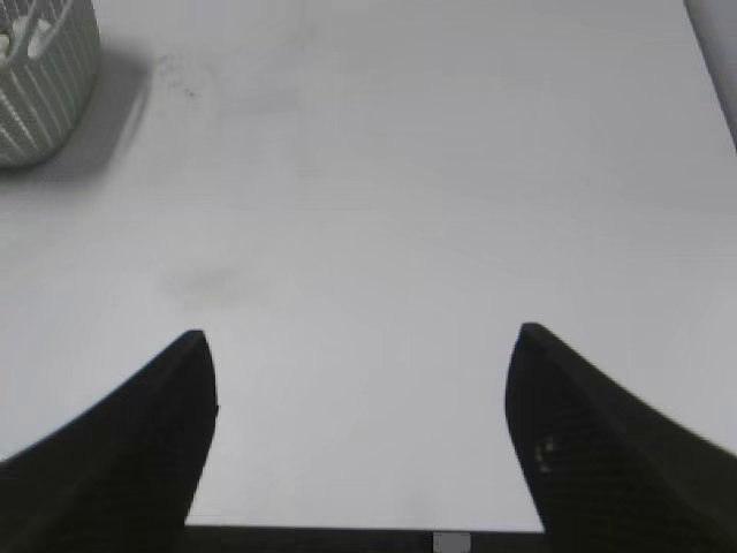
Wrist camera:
the basket at pixel (40, 81) horizontal side vs hand = Left
forward reach from fingertips to the basket at pixel (40, 81) = 11 inches
wrist-cam vertical offset from the gripper's centerline to the basket at pixel (40, 81) = Up 1 inch
